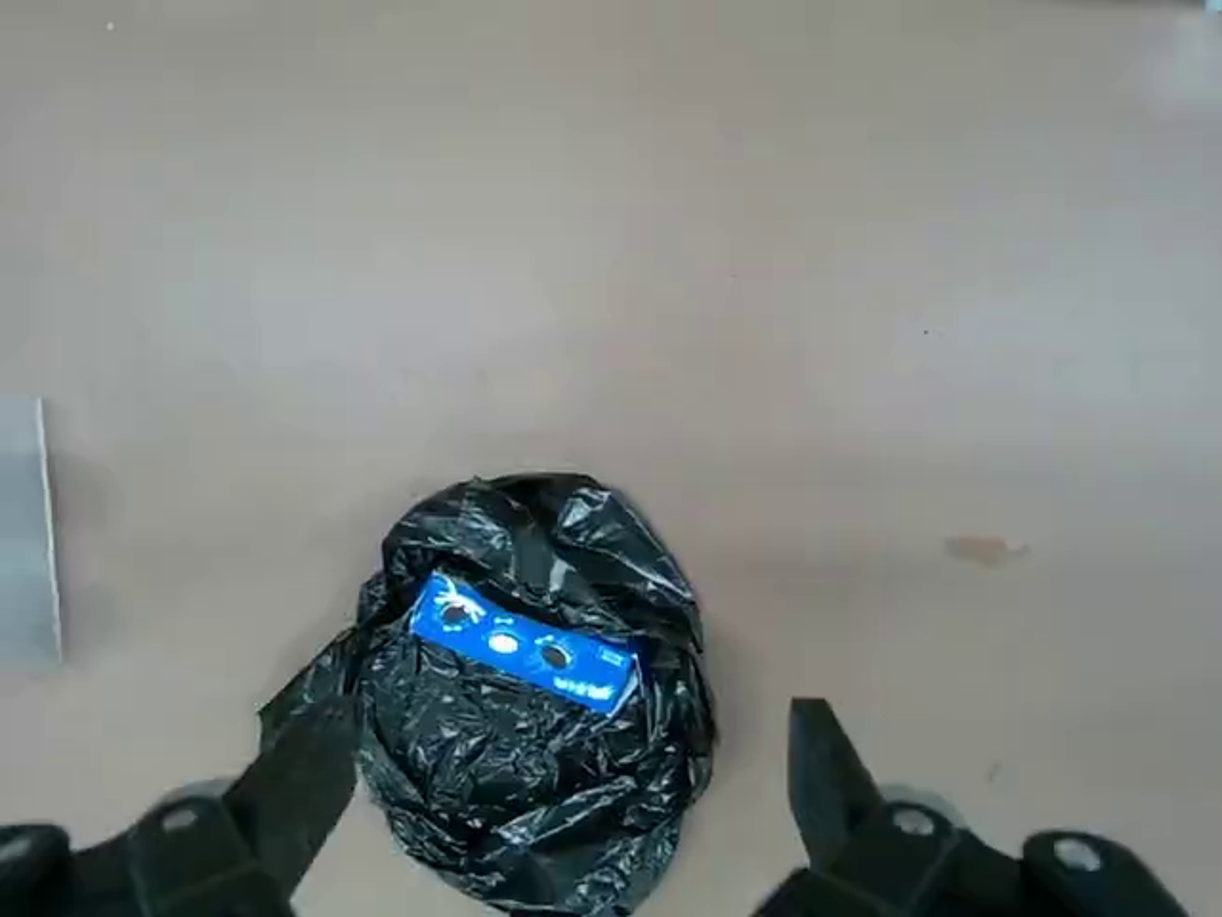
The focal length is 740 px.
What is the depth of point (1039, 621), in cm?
64.1
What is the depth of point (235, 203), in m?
0.609
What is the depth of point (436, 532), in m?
0.535
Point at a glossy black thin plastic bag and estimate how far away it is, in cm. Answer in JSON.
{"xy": [545, 803], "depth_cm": 64.9}
